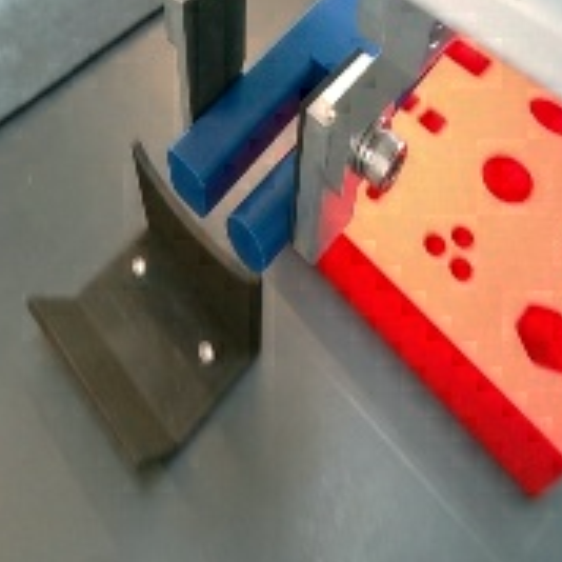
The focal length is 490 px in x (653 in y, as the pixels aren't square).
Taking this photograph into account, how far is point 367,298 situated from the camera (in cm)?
34.9

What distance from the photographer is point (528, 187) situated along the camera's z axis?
360mm

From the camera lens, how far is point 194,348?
1.118ft

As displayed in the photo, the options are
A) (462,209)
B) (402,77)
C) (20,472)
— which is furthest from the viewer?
(462,209)

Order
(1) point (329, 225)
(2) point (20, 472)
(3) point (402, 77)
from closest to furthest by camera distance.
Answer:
1. (3) point (402, 77)
2. (1) point (329, 225)
3. (2) point (20, 472)

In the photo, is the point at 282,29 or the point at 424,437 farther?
the point at 282,29

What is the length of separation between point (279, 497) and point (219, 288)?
10.7 centimetres

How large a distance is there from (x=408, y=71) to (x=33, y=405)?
0.311 m

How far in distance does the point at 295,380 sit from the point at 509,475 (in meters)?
0.142

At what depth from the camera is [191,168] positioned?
134 mm

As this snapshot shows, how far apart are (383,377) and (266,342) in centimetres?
8.3

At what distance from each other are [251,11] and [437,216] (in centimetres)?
28.2

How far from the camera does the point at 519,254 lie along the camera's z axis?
13.17 inches

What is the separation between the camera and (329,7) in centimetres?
16.2

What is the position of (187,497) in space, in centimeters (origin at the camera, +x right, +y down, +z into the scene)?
(-5.9, 10.2, 30.7)

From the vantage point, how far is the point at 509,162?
0.370 metres

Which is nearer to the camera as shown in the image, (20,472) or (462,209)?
(20,472)

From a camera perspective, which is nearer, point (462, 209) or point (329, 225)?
point (329, 225)

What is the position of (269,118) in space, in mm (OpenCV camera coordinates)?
(-3, -36, 146)

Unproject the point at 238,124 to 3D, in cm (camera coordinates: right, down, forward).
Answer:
(-1.2, -3.4, 14.1)

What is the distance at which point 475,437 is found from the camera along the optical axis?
0.332m

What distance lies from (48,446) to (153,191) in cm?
14.6

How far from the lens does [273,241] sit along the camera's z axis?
132 mm
